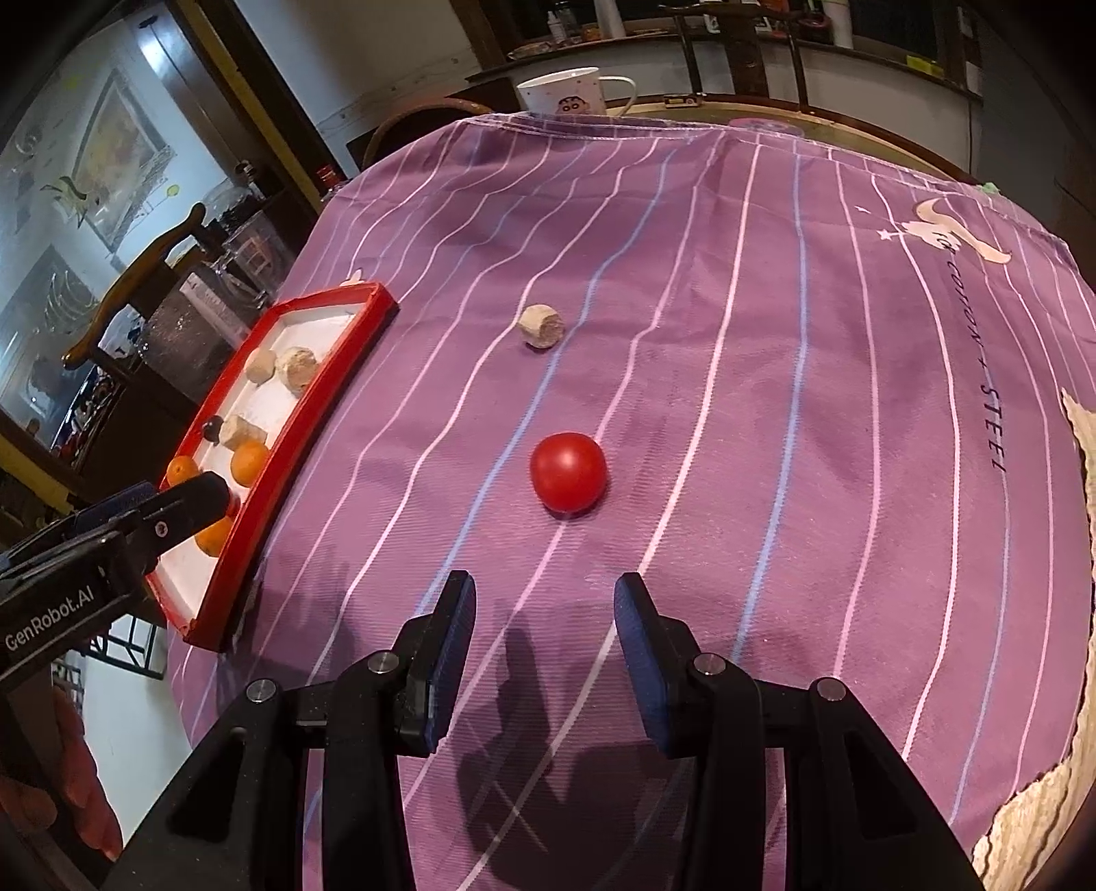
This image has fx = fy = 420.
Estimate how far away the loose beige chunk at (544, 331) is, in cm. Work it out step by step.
Actual size ≈ 2.7 cm
Edges: (523, 310), (557, 344)
Size in the image = √((557 − 523)² + (344 − 310)²) = 48 px
Distance = focal length × actual size ÷ size in the image = 420 × 2.7 ÷ 48 = 23.6 cm
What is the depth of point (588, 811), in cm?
11.5
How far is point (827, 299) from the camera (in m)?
0.188
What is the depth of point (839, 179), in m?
0.243
